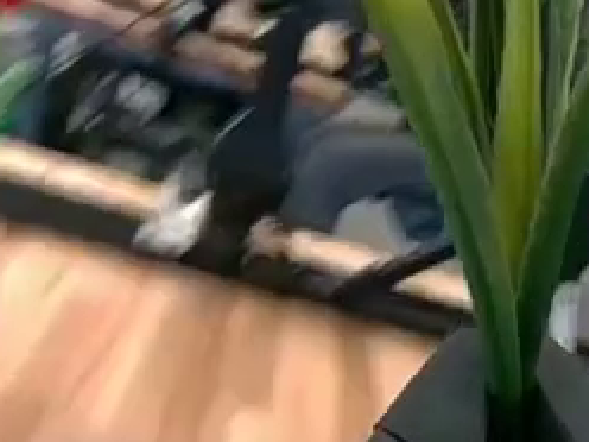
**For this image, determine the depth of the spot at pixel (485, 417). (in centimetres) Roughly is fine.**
About 8 cm from the camera.

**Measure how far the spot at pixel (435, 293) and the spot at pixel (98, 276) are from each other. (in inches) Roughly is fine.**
~15 in

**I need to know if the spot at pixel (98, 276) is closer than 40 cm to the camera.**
no

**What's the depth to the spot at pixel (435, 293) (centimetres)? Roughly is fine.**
Somewhere near 90 cm.

